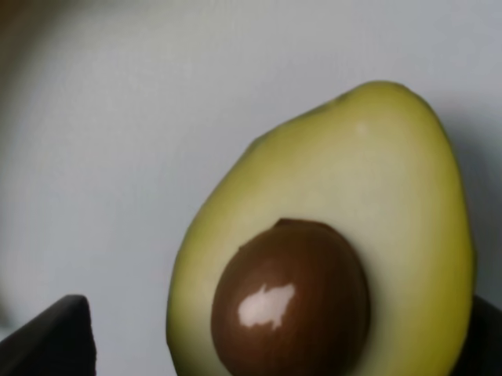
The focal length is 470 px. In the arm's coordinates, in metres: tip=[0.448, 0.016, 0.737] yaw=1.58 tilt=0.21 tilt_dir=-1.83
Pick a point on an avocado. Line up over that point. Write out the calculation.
Avocado: pixel (325, 260)
Spot straight below the gripper: (282, 262)
Gap right in the picture ≈ 0.014 m
Gap up in the picture ≈ 0.025 m
Picture right, in the arm's axes = (cos(yaw), sin(yaw)) = (cos(1.58), sin(1.58)) = (-0.009, 1.000)
Picture up, in the arm's axes = (-sin(yaw), cos(yaw)) = (-1.000, -0.009)
Move = gap right × picture right + gap up × picture up = 0.014 × (-0.009, 1.000) + 0.025 × (-1.000, -0.009) = (-0.025, 0.014) m
New position = tip + move = (0.448, 0.016) + (-0.025, 0.014) = (0.423, 0.030) m
Length of the move = √((-0.025)² + 0.014²) = 0.029 m
Lined up before the move (within 0.02 m)? 0.029 ≥ 0.02, so no
